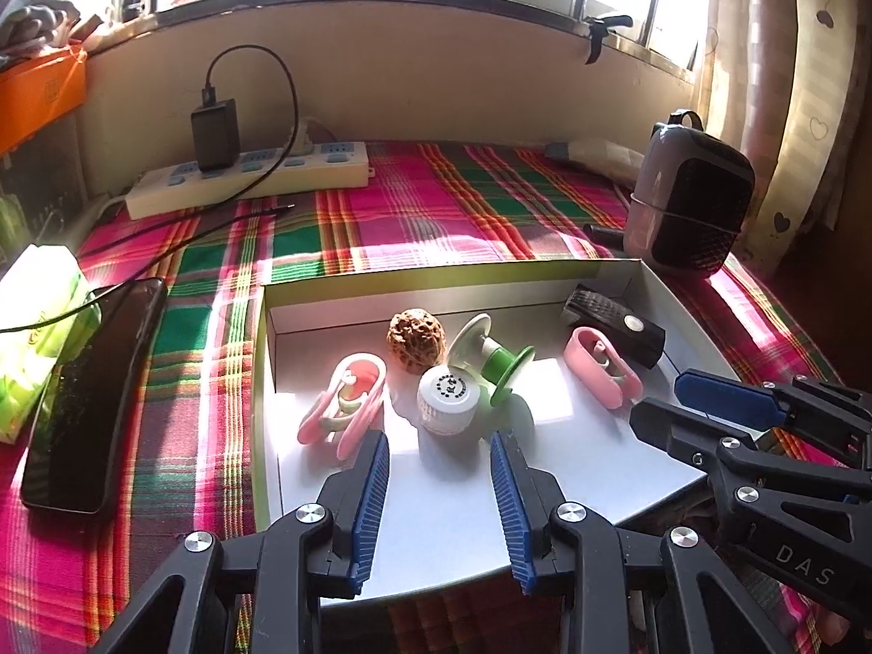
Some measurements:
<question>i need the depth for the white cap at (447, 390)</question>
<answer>Depth: 16 cm.</answer>
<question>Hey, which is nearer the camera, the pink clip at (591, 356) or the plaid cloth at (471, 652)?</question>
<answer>the plaid cloth</answer>
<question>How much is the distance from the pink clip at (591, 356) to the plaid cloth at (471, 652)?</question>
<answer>approx 15 cm</answer>
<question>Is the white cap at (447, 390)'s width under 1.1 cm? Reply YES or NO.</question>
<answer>NO.</answer>
